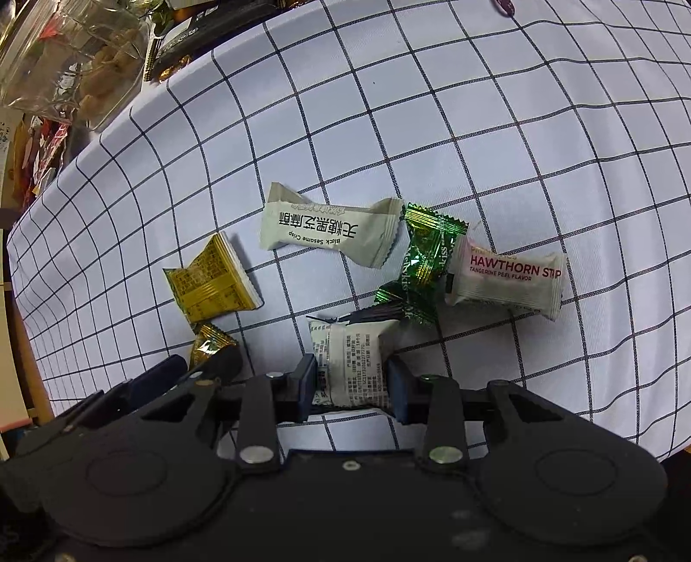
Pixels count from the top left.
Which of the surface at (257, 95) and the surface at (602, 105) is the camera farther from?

surface at (257, 95)

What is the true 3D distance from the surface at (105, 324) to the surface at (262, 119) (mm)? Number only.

251

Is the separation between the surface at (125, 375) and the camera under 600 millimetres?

yes

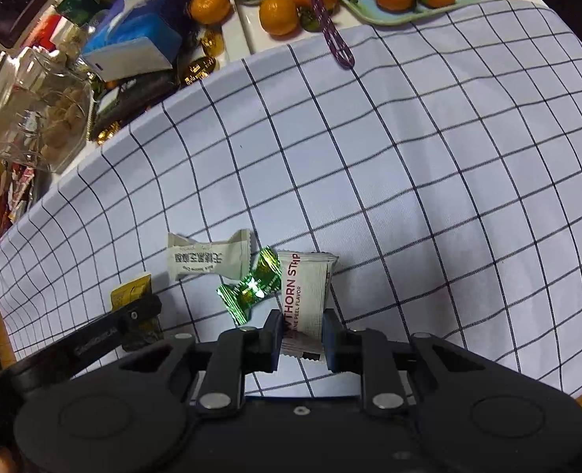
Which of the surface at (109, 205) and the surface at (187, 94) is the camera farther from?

surface at (109, 205)

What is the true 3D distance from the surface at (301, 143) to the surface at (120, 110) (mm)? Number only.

210

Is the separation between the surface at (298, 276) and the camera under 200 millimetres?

yes

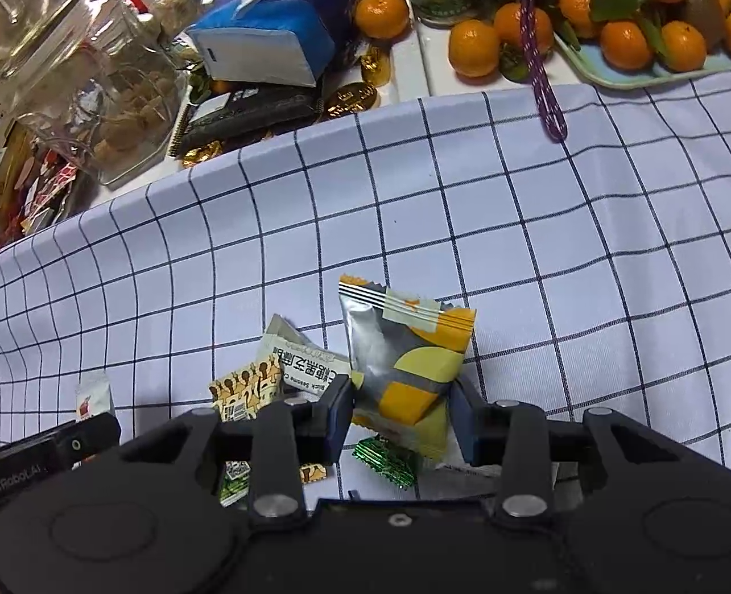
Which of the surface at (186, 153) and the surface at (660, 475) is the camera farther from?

surface at (186, 153)

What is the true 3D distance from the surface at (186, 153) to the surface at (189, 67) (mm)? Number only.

119

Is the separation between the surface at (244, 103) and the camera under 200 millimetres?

no

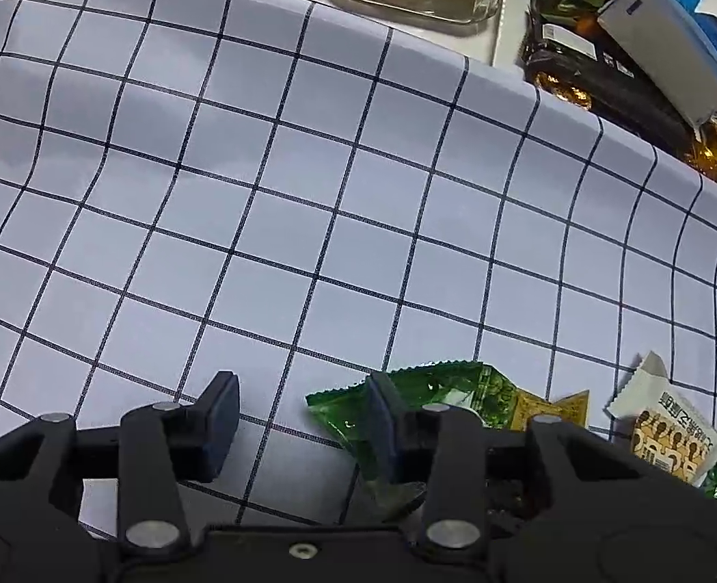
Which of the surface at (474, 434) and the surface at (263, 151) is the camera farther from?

surface at (263, 151)

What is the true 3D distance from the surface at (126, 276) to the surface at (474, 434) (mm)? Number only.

183

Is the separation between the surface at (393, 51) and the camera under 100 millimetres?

no

